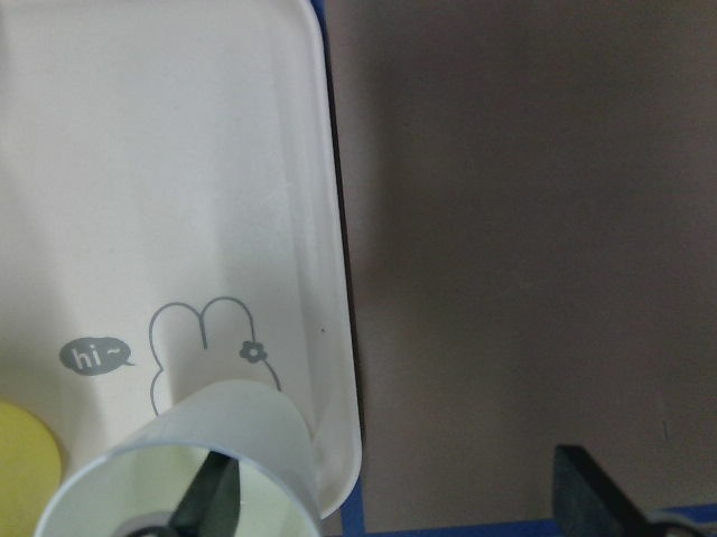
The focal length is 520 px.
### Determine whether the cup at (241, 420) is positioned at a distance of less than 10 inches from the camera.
yes

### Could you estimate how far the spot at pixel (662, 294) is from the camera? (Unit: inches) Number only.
8.3

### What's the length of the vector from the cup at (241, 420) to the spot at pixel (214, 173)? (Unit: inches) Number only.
3.5

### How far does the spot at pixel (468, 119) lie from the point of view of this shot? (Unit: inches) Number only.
7.6

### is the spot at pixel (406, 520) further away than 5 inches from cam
yes

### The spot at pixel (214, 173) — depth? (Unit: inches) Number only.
7.6

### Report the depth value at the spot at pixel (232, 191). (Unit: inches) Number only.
7.7

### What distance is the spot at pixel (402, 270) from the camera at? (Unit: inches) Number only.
8.1

